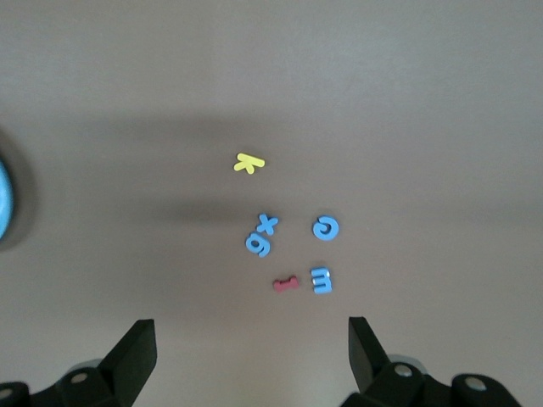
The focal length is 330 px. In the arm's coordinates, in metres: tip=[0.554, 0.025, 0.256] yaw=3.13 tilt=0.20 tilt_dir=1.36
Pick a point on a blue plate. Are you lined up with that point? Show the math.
Blue plate: at (6, 192)
Going straight down, the gripper lands at: (270, 189)
Offset right in the image: about -0.322 m
Offset up in the image: about 0.003 m
Image right, in the arm's axes = (cos(yaw), sin(yaw)) = (cos(3.13), sin(3.13)) = (-1.000, 0.012)
Image up, in the arm's axes = (-sin(yaw), cos(yaw)) = (-0.012, -1.000)
Move = offset right * image right + offset up * image up = -0.322 * (-1.000, 0.012) + 0.003 * (-0.012, -1.000) = (0.322, -0.007) m
New position = tip + move = (0.554, 0.025) + (0.322, -0.007) = (0.876, 0.018) m
Length of the move = sqrt(0.322^2 + (-0.007)^2) = 0.322 m
Lined up (within 0.02 m)? 0.322 >= 0.02, so no
